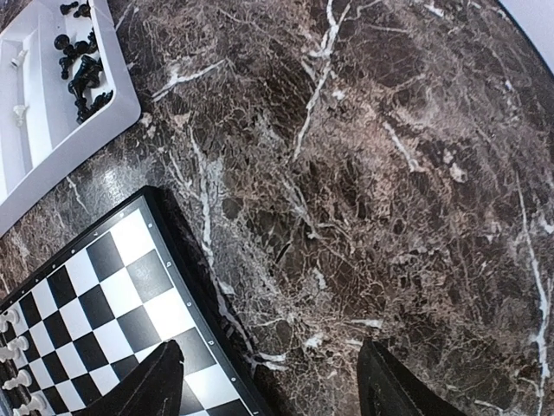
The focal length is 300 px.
Operator: Could you tell me how far apart point <209, 22> and point <363, 68> really are, in cm? Return JSON.
Robot: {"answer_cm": 14.5}
Operator: I'd like the distance from the camera to point <72, 69>. Use cm. Return JSON.
Robot: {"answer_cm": 24.9}
Operator: Give me the depth of point <492, 386>. Use cm. Return JSON.
Robot: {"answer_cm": 17.1}
Operator: If I drew a straight line from point <32, 255> to point <492, 386>, how long would it be, in cm? Return JSON.
Robot: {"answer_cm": 45.7}
